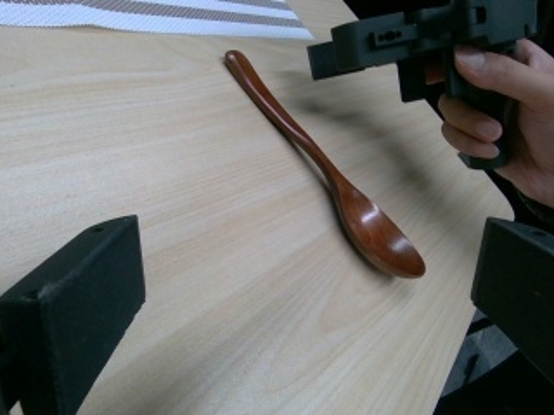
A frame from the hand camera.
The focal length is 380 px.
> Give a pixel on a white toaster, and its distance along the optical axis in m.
This image doesn't seem to have a white toaster in it.
> Report the point-to-point distance between the spot at pixel (x=243, y=398) and the spot at pixel (x=317, y=158). Answer in m.
Straight line: 0.140 m.
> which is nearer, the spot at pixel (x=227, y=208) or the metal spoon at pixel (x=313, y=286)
No metal spoon in view, so I can't say.
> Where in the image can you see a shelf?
I don't see any shelf in this image.
